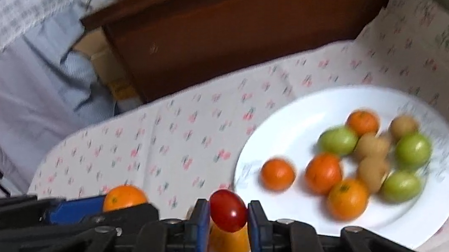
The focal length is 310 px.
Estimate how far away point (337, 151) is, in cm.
26.0
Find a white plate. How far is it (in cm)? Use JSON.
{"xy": [290, 132], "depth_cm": 31.3}
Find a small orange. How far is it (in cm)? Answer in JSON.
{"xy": [126, 195], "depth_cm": 19.4}
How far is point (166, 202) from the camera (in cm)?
31.0
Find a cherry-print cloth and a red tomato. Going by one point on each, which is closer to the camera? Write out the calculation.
Cherry-print cloth: pixel (178, 147), depth ≈ 37.0 cm
Red tomato: pixel (227, 208), depth ≈ 14.2 cm
Depths: 14.2 < 37.0
Closer to the camera: red tomato
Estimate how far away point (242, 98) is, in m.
0.401
